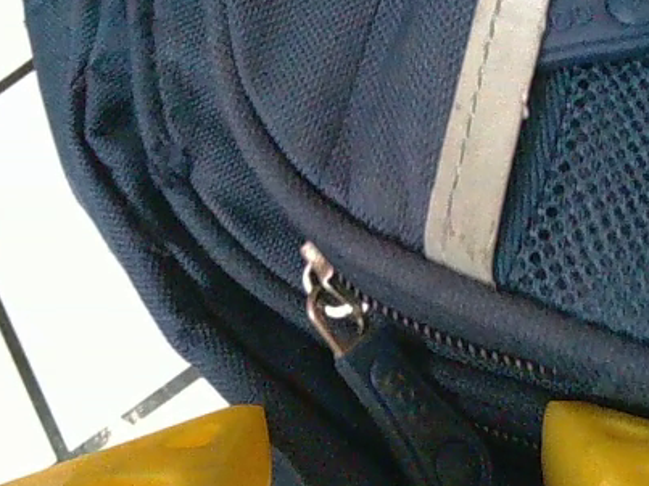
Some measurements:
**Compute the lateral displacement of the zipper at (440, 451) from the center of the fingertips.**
0.5 centimeters right

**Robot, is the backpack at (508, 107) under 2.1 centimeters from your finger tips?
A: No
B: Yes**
A

